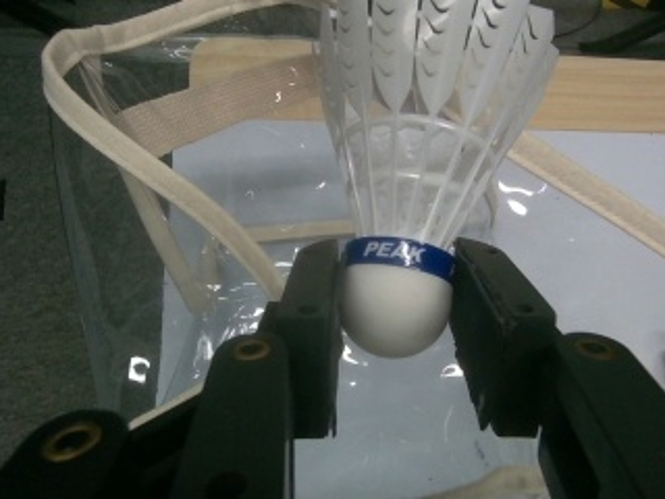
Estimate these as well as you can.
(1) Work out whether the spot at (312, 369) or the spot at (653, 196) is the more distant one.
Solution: the spot at (653, 196)
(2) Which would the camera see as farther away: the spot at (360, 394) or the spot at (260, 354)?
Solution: the spot at (360, 394)
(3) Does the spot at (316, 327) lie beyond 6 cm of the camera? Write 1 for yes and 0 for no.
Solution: 1
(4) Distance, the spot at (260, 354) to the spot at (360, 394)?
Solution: 23.0 cm
